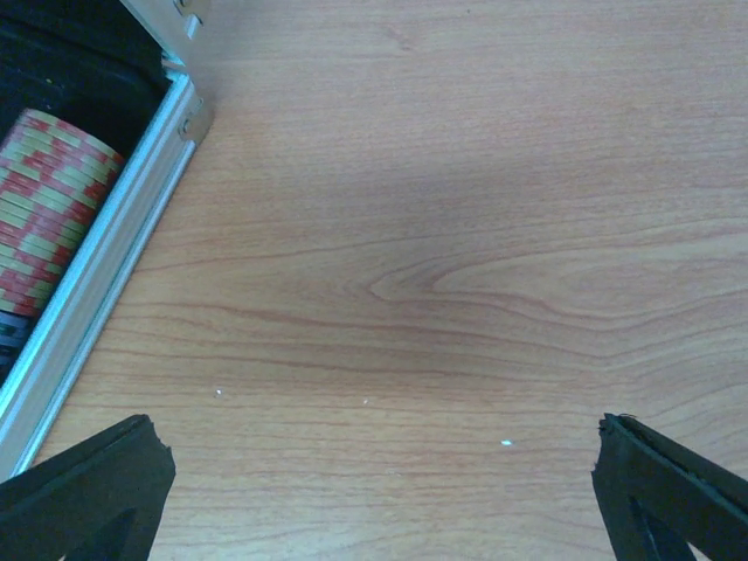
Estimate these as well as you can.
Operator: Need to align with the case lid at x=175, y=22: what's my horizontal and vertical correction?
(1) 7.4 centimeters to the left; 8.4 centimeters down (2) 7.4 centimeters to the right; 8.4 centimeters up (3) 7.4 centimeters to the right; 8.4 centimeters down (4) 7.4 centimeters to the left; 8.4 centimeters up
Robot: 4
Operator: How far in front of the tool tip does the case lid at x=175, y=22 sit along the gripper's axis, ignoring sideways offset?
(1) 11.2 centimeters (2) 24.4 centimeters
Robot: 1
